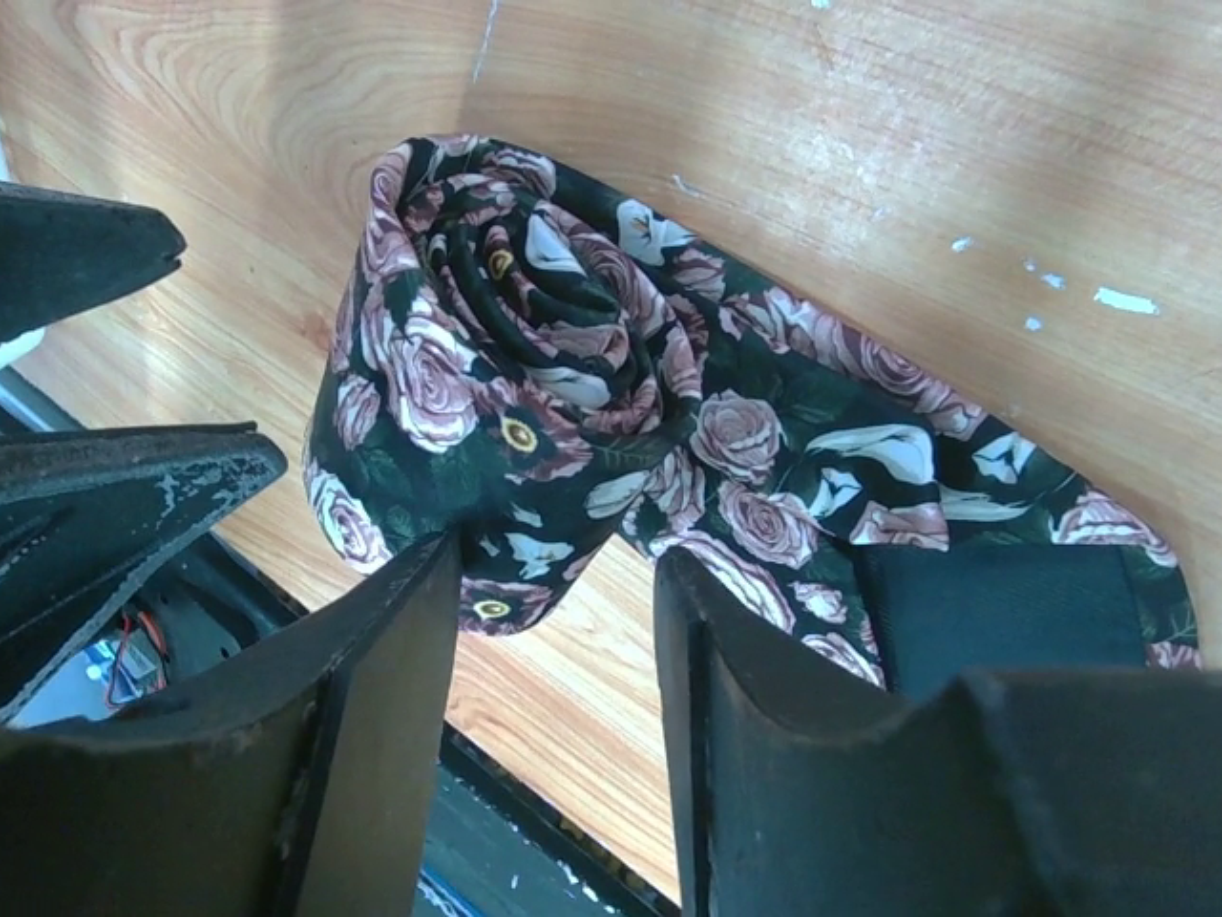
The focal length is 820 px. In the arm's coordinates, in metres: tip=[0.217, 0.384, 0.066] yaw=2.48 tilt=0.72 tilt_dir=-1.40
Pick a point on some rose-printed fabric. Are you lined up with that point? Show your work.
Rose-printed fabric: at (590, 390)
Where the gripper would land if lowered vertically: (552, 552)
Offset right in the image ≈ 0.005 m
Offset up in the image ≈ 0.031 m
Image right, in the arm's axes = (cos(yaw), sin(yaw)) = (cos(2.48), sin(2.48)) = (-0.789, 0.614)
Image up, in the arm's axes = (-sin(yaw), cos(yaw)) = (-0.614, -0.789)
Move = offset right × image right + offset up × image up = 0.005 × (-0.789, 0.614) + 0.031 × (-0.614, -0.789) = (-0.023, -0.021) m
Goal = tip + move = (0.217, 0.384) + (-0.023, -0.021) = (0.194, 0.363) m
Length of the move = √((-0.023)² + (-0.021)²) = 0.031 m
Lined up (within 0.02 m)? 0.031 ≥ 0.02, so no
